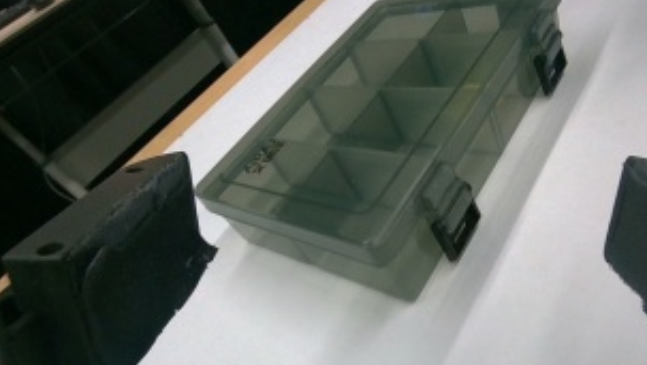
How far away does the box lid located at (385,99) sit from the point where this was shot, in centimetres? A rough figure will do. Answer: Looks like 26 centimetres.
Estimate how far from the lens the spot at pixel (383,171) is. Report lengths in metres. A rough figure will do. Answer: Estimated at 0.20 metres.
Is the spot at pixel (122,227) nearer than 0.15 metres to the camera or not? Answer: Yep.
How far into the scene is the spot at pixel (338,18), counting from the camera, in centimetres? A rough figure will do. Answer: Looks like 49 centimetres.
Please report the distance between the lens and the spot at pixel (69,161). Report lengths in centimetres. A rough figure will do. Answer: Approximately 162 centimetres.
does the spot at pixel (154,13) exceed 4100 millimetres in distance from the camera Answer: Nope.
